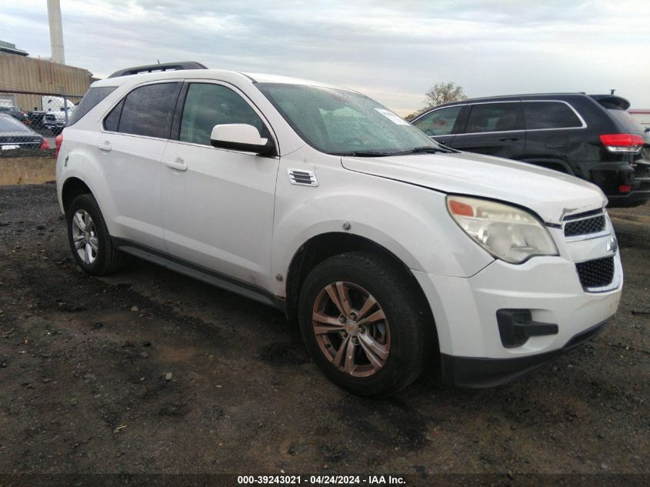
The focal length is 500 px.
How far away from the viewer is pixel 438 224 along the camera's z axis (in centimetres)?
236

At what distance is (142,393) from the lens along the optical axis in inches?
110

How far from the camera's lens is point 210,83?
3.61 meters

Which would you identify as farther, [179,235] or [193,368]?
[179,235]

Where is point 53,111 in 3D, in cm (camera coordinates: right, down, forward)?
(-1054, -510, 1953)

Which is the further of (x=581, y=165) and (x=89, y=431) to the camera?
(x=581, y=165)

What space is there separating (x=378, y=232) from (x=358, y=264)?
0.69 feet

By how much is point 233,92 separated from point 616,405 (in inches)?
119

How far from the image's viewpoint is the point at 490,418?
2678mm

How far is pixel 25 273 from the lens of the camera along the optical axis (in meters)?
4.81

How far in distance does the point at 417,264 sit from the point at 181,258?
2.02 m

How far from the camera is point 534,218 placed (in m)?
2.35

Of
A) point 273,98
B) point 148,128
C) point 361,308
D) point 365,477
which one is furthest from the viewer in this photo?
point 148,128

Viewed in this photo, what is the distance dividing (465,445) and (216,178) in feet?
7.10

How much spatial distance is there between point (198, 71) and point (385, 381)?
2.63 m

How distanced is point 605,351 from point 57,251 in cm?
543

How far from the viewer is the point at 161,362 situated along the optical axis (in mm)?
3170

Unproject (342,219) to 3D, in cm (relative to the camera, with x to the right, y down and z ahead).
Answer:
(9, -13, 266)

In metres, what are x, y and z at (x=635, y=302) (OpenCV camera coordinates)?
(2.71, 0.52, 4.39)

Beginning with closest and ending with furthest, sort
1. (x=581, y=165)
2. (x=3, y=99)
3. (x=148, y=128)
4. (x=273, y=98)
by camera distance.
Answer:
(x=273, y=98) → (x=148, y=128) → (x=581, y=165) → (x=3, y=99)

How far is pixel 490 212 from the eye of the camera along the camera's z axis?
7.68 ft

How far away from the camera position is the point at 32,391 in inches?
110

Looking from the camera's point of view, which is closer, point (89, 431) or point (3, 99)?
point (89, 431)
